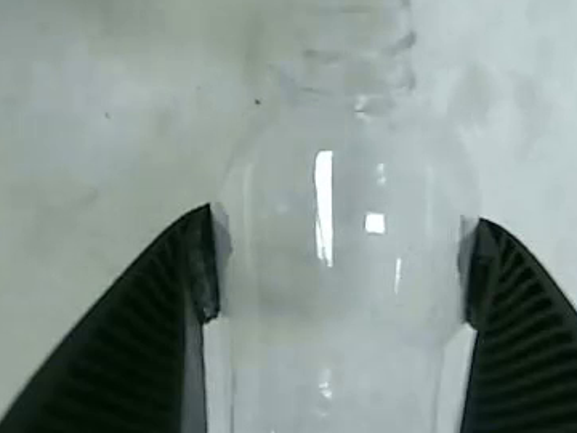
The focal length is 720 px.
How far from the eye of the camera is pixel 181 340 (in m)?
0.106

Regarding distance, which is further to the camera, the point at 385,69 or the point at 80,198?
the point at 80,198

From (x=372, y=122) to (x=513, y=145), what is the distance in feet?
0.104

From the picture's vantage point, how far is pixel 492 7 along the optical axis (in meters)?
0.136

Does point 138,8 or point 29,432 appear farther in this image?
point 138,8

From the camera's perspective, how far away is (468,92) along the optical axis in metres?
0.146

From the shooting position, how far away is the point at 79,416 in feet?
0.298

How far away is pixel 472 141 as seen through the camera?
0.497ft

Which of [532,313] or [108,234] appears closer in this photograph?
[532,313]

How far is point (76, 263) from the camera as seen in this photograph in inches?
7.32

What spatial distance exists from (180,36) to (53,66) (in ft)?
0.096

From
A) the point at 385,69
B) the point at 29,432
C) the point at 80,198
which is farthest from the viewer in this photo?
the point at 80,198

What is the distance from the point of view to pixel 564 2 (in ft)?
0.437

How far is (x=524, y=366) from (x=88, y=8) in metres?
0.110

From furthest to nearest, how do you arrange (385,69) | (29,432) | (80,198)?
(80,198), (385,69), (29,432)

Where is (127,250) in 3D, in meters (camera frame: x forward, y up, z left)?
(0.181, -0.008, 0.039)

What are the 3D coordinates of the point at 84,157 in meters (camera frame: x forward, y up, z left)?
(0.169, 0.013, 0.046)

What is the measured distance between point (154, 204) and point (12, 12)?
5.1cm

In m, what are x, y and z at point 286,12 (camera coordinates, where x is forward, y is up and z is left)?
(0.143, 0.041, 0.001)

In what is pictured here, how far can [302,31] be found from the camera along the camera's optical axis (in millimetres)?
144

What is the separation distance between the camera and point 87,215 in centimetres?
17.8

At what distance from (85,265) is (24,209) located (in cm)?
2.0
